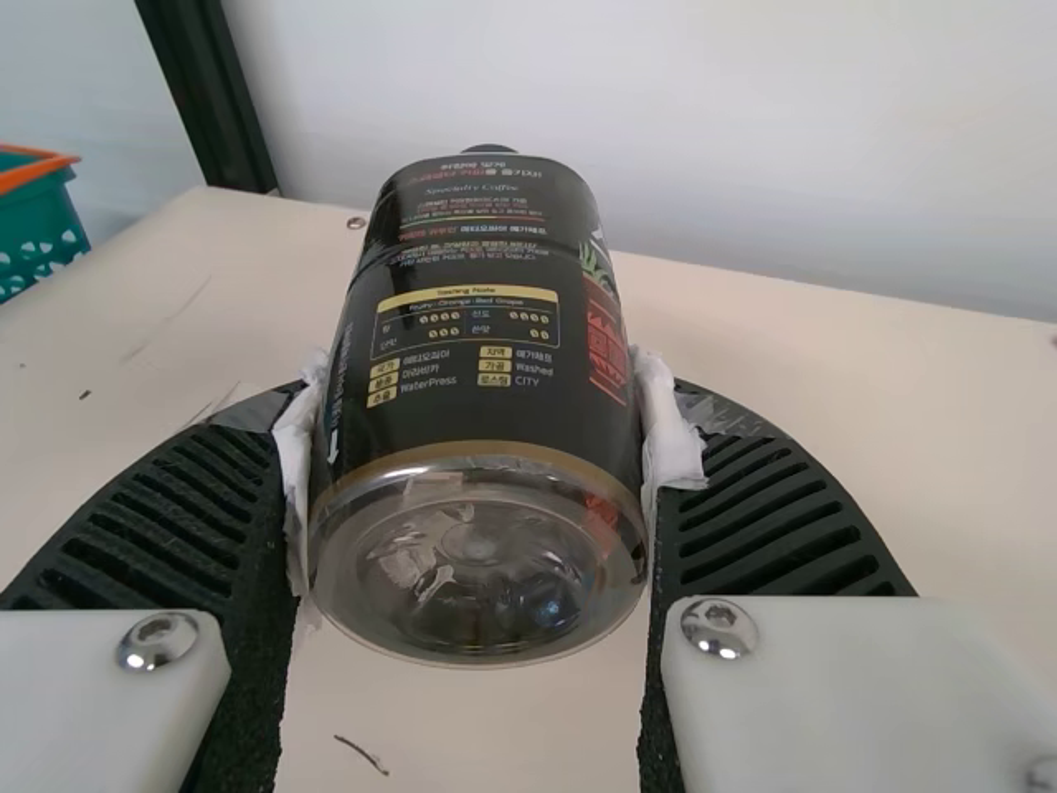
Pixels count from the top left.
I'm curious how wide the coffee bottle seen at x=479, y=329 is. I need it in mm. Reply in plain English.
From the image, the width of the coffee bottle seen at x=479, y=329 is estimated at 53 mm.
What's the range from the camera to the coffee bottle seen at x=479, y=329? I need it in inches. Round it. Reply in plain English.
The z-distance from the camera to the coffee bottle seen at x=479, y=329 is 4 in.
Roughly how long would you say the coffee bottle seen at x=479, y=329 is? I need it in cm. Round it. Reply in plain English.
The length of the coffee bottle seen at x=479, y=329 is about 10 cm.
